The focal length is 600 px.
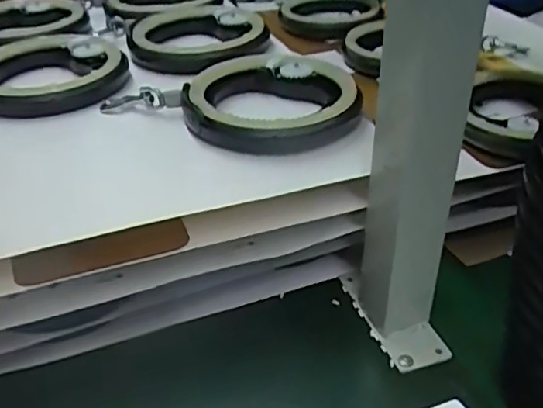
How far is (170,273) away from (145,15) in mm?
307

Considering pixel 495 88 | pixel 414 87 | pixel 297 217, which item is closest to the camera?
pixel 414 87

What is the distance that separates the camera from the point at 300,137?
405 mm

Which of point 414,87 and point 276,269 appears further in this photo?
point 276,269

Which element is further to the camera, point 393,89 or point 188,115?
point 188,115

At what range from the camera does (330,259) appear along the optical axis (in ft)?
1.514

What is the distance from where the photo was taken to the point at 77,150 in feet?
1.622

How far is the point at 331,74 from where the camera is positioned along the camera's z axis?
476 millimetres

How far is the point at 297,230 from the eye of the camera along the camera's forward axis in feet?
1.304

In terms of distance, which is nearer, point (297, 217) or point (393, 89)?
point (393, 89)

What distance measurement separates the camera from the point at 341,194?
39.2 centimetres

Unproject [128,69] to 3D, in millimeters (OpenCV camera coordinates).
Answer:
(-122, -114, 513)

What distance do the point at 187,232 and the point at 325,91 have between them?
0.186 m

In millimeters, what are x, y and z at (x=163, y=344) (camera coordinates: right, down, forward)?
(-78, 100, 434)

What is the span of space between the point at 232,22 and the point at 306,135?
22.0 centimetres

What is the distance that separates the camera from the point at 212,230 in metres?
0.373

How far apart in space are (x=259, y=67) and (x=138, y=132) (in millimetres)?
111

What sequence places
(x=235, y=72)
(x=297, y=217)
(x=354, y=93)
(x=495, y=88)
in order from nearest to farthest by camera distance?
1. (x=297, y=217)
2. (x=354, y=93)
3. (x=235, y=72)
4. (x=495, y=88)

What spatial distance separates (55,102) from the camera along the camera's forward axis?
448 mm

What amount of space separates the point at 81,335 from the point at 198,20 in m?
0.346

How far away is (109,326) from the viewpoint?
404mm

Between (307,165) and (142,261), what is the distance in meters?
0.132

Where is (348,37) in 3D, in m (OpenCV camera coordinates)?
(0.082, -0.178, 0.644)
